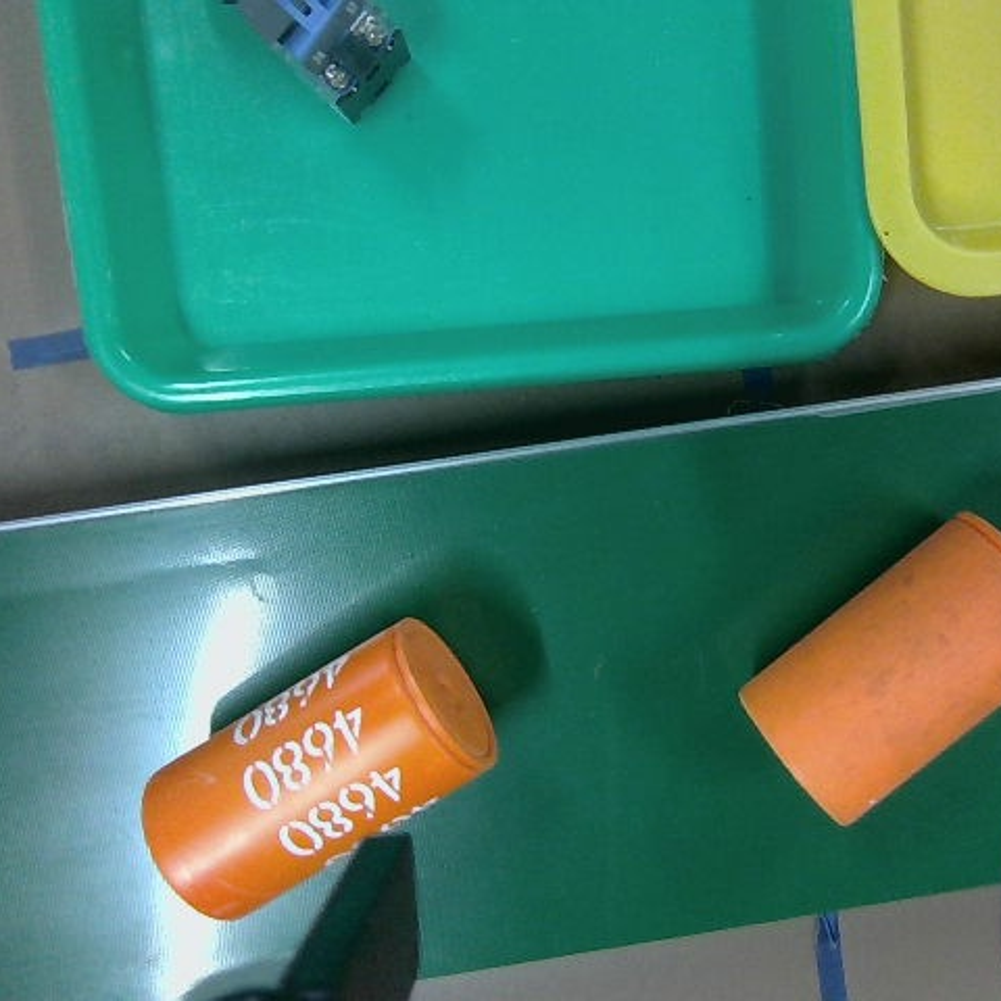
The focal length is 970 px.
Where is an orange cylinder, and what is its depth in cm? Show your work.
Pixel: (384, 730)
Edges: (159, 865), (469, 680)
Size in pixels = sqrt((469 - 159)^2 + (865 - 680)^2) = 361 px
Physical size ≈ 9.1 cm
Depth = focal length * physical size / size in pixels = 970 * 9.1 / 361 = 24.5 cm
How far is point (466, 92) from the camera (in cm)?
31.8
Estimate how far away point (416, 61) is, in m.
0.316
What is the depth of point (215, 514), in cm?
26.7
